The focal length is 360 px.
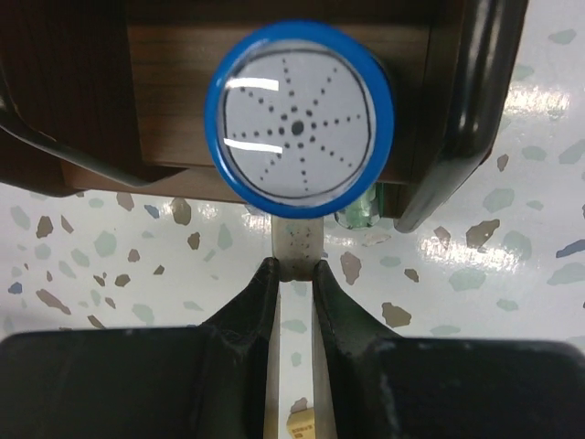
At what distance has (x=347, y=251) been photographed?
212 millimetres

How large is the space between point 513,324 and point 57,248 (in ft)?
1.001

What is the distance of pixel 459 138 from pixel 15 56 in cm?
9.6

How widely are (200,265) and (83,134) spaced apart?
0.146 meters

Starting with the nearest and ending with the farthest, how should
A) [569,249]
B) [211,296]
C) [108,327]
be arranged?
[569,249], [211,296], [108,327]

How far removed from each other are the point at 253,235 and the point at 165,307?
89 millimetres

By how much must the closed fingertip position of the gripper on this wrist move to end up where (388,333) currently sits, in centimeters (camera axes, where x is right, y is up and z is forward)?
(2.0, -0.5, -7.2)

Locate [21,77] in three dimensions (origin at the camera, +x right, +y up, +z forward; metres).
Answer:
(-0.063, 0.034, 0.081)

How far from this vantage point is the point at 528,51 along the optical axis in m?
0.166

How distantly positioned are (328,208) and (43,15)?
0.087 metres

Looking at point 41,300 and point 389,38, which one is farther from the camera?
point 41,300

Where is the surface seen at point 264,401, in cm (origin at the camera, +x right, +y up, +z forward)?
(-0.7, -3.5, 7.1)

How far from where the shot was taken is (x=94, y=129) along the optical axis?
0.340ft

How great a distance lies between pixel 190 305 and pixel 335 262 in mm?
106

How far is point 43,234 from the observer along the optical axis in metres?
0.256

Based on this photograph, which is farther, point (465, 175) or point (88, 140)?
point (88, 140)

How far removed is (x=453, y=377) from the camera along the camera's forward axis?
3.2 cm

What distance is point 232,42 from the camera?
0.351 ft

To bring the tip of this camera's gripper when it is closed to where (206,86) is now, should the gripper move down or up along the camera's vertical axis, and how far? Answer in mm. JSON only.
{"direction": "up", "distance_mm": 62}

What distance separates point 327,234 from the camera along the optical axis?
212 mm

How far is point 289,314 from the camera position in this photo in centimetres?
23.3

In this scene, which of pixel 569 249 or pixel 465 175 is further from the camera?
pixel 569 249

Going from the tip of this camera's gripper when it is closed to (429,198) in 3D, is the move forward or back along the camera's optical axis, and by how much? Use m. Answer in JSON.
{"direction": "back", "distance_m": 0.056}

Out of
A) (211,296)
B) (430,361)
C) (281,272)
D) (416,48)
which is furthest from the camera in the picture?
(211,296)

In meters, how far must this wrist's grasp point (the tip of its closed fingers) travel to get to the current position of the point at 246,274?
0.089

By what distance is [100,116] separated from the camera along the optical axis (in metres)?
0.105

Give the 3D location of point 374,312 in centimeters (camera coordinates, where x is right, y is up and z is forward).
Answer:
(4.6, -5.3, 22.0)
